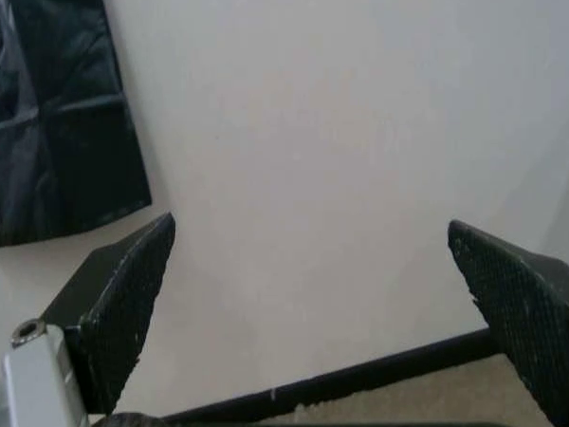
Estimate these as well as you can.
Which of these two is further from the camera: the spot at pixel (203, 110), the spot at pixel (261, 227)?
The spot at pixel (261, 227) is deeper.
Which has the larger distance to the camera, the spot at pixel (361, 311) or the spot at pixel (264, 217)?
It's the spot at pixel (361, 311).
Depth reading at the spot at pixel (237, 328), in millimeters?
Depth: 556 mm.
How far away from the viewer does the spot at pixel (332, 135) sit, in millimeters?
450 mm from the camera.
